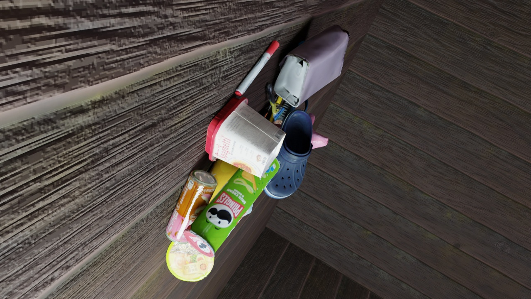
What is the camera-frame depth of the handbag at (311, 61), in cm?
95.9
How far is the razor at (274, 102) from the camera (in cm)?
96.6
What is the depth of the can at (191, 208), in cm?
75.6
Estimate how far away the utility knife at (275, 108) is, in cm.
110.2
